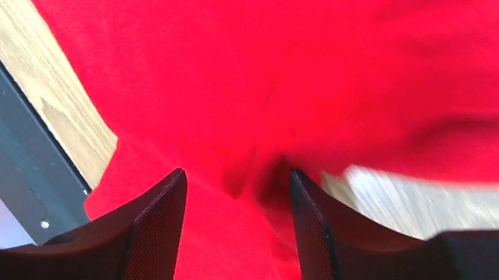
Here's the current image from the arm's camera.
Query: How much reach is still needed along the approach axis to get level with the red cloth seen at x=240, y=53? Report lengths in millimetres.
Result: 63 mm
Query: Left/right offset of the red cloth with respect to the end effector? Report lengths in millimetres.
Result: Right 2 mm
